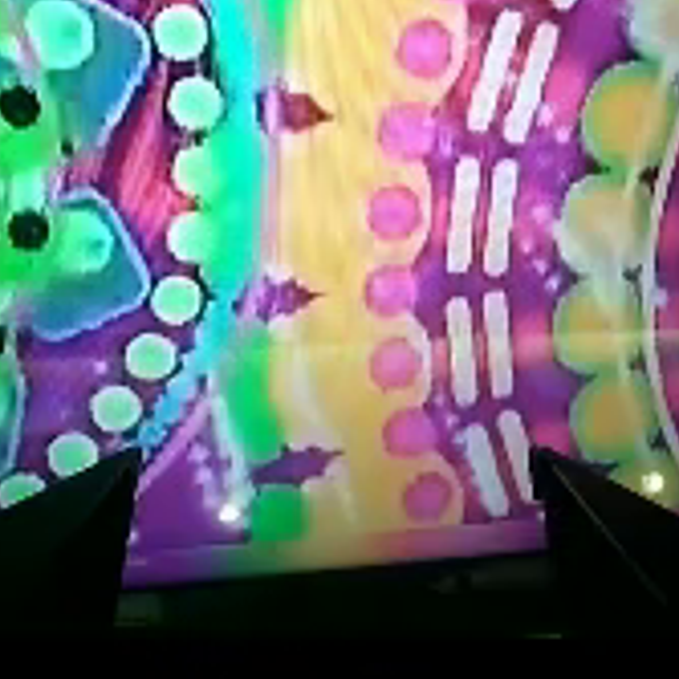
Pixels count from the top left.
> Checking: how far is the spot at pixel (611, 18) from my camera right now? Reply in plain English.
The depth is 28.3 cm.
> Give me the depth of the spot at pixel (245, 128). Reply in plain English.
Maybe 27.5 cm.
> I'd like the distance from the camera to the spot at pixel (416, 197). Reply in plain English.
It's 29.1 cm away.
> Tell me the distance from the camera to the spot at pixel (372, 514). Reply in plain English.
Close to 32.2 cm.
